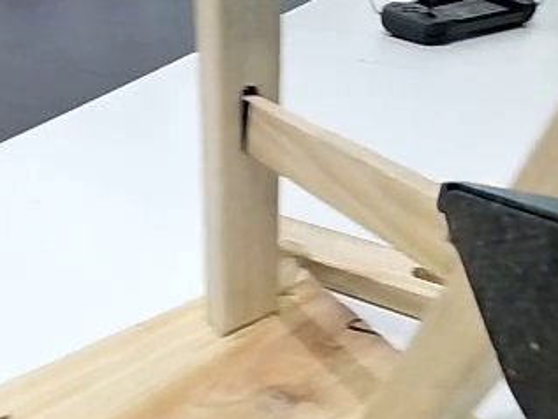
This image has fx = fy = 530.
**Question:** Tell me how far into the scene the crossbar at [347, 185] sits, measured from the camera. Answer in millimeters. No need to be exact. Just the number.
**Answer:** 185

**Question:** Estimate the distance that separates pixel [88, 404] and the crossbar at [347, 185]. Answer in millimeters. No need to be exact. Just the number.
**Answer:** 151

**Question:** Range to pixel [240, 76]? Answer in millimeters. No need to be exact. Just the number.
**Answer:** 214

**Question:** Pixel [192, 414] from pixel [458, 0], distance? Answer in millimeters. No need to be exact. Just the number.
**Answer:** 770

**Question:** Is pixel [131, 368] more in the foreground than pixel [234, 48]? Reply YES or NO.
**Answer:** NO.

**Question:** What's the z-distance of pixel [192, 414] from the camera? Answer in millimeters. No need to be exact. Just the number.
**Answer:** 231

